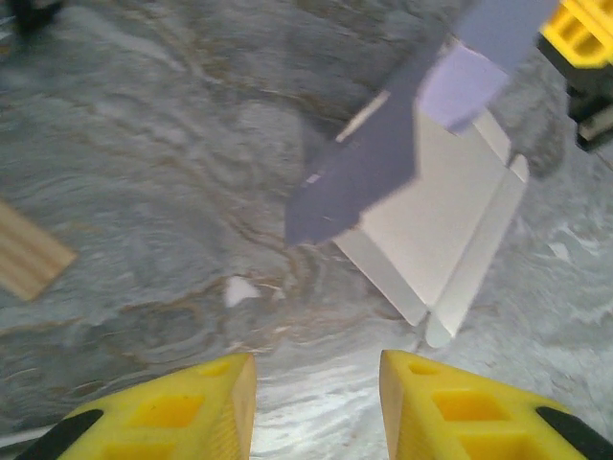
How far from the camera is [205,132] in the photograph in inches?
9.67

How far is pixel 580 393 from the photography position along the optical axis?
1.254 feet

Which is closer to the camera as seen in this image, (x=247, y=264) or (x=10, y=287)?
(x=10, y=287)

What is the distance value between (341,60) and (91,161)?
20.7 centimetres

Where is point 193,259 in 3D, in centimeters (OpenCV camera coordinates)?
(-7.1, 1.7, 22.8)

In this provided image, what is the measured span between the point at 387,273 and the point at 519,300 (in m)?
0.163

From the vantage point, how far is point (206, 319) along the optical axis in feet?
0.738

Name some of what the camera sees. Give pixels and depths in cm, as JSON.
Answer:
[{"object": "box", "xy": [431, 220], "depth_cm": 32.7}]

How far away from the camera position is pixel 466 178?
0.359 m

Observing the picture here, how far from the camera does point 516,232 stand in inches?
14.98

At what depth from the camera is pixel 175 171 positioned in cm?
23.3

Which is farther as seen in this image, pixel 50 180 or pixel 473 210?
pixel 473 210

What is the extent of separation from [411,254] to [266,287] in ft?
0.424

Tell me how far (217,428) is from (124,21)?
10.19 inches

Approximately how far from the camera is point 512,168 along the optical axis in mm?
396

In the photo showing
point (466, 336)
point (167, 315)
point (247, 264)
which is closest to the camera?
point (167, 315)

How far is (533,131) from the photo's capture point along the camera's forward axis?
0.429 metres

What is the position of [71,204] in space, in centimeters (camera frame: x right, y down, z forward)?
(-13.1, -1.4, 20.3)
